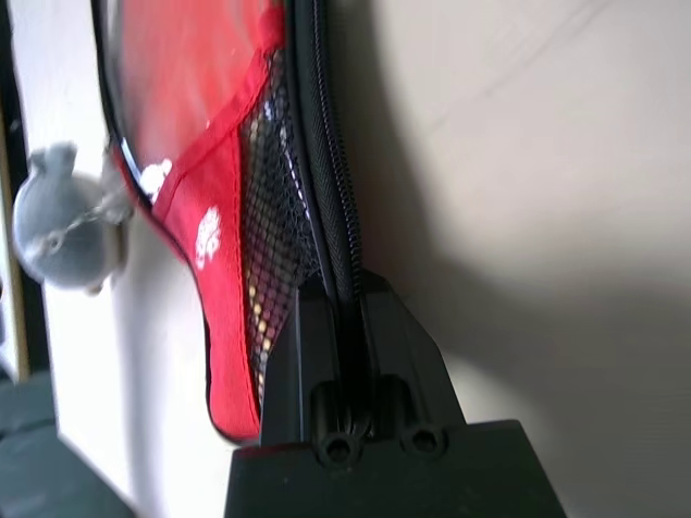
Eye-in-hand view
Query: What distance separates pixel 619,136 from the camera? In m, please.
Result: 0.101 metres
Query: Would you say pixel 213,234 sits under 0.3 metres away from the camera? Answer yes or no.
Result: Yes
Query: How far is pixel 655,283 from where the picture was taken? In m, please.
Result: 0.099 metres
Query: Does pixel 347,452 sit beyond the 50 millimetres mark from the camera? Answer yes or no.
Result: Yes
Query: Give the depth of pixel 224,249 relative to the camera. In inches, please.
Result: 6.9 inches
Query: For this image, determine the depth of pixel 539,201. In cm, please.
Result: 11.6 centimetres
